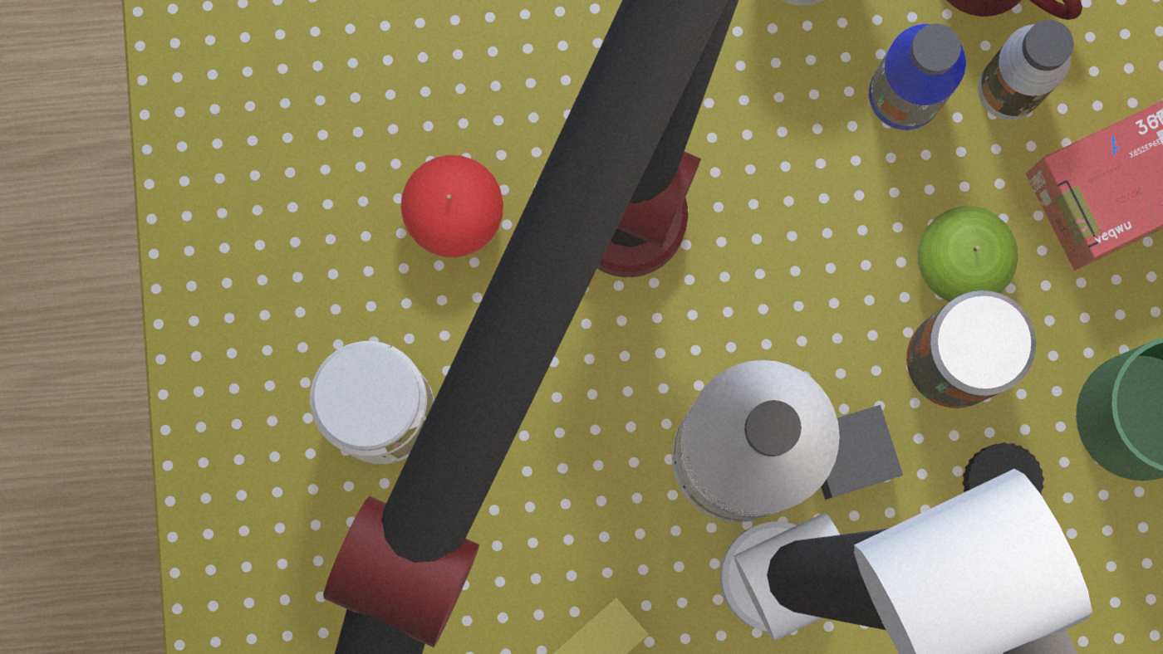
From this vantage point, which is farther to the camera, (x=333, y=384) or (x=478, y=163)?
(x=478, y=163)

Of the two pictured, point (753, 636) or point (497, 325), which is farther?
point (753, 636)

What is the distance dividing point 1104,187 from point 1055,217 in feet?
0.170

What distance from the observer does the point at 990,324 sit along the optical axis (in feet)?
4.950

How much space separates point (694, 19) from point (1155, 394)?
599 millimetres

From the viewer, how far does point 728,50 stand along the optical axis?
1.651 m

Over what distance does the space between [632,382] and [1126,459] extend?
0.328m

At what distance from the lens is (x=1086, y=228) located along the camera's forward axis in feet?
5.157

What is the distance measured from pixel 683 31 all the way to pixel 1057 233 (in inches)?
21.51

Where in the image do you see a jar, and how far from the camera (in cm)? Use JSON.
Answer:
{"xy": [370, 402], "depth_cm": 149.3}

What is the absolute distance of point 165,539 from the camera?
161.6 centimetres

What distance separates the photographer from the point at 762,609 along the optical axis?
1.397 m

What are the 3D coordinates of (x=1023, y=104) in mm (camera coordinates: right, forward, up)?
(291, 1590, 147)

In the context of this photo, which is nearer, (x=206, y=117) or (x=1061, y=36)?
(x=1061, y=36)

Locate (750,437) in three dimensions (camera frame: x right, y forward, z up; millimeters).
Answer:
(92, 1312, -60)

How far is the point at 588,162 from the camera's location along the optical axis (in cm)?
119.1

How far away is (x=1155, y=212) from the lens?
1.573 m

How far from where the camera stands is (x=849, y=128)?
1.646 m
